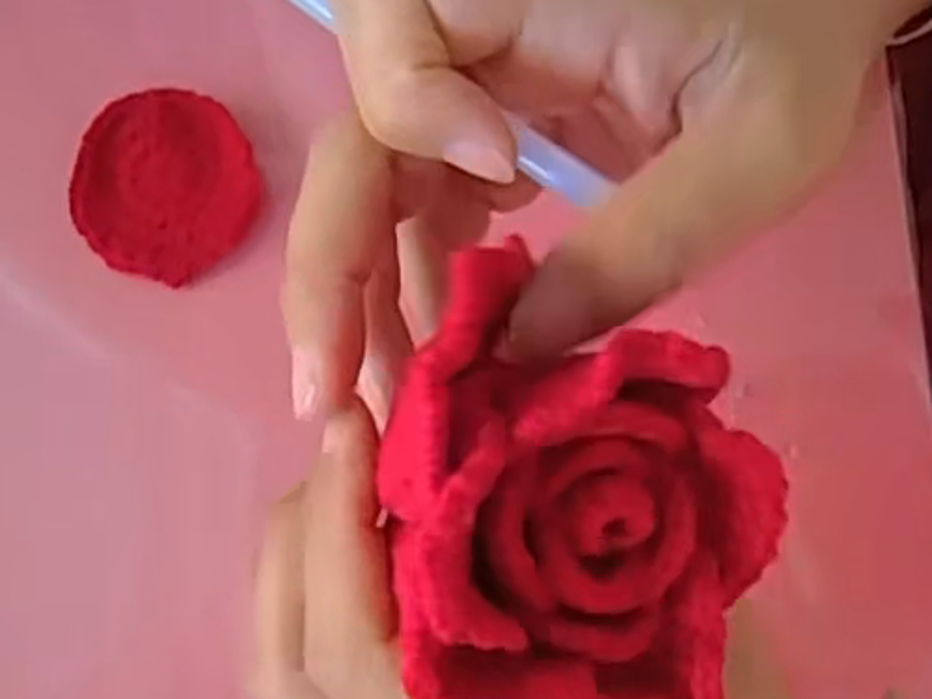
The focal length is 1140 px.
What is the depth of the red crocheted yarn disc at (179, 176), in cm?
30.4
